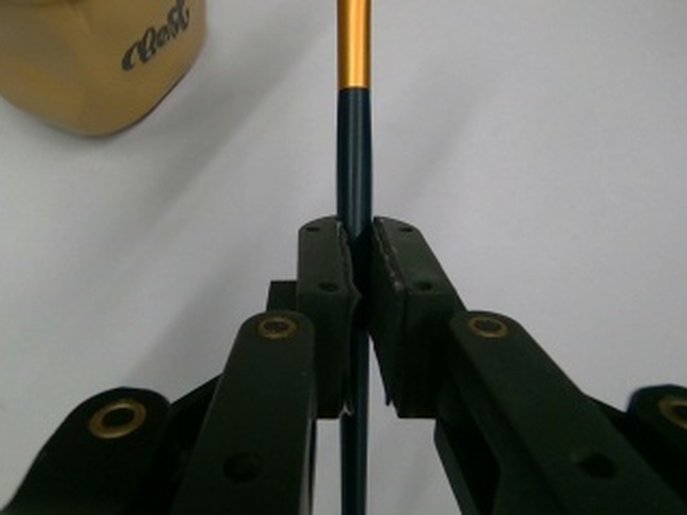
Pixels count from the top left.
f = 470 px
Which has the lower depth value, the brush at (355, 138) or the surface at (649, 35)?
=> The brush at (355, 138) is nearer the lens.
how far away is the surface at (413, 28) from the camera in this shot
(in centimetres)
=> It's 20.2 centimetres away.
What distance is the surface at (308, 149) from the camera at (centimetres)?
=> Looks like 17.6 centimetres.
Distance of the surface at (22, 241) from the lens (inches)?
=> Looks like 5.9 inches.
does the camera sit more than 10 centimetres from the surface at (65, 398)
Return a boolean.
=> True
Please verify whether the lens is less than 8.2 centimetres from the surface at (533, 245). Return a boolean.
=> False
